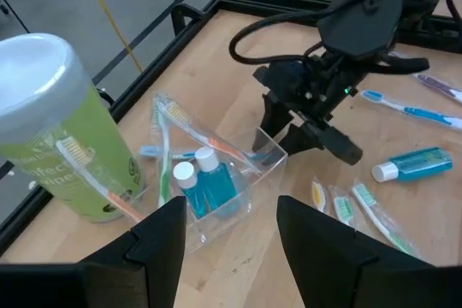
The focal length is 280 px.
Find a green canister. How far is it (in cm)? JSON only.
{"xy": [23, 98], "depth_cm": 20.1}
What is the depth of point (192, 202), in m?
0.30
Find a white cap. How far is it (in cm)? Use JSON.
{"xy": [384, 170], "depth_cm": 34.4}
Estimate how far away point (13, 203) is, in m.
1.38
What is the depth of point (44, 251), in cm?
35.5
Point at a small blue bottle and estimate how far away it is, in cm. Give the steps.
Location: (412, 166)
Opposite edges: (373, 176), (449, 155)
Apparent size = sqrt((449 - 373)^2 + (176 - 155)^2) = 79 px
Actual size: about 9.6 cm
Depth = focal length * actual size / apparent size = 280 * 9.6 / 79 = 34.0 cm
